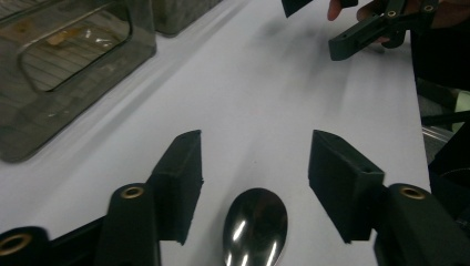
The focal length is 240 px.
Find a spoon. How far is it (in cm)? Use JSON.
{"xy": [255, 227], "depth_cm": 12.8}
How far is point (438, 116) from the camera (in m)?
1.22
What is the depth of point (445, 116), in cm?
120.3
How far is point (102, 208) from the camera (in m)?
0.14
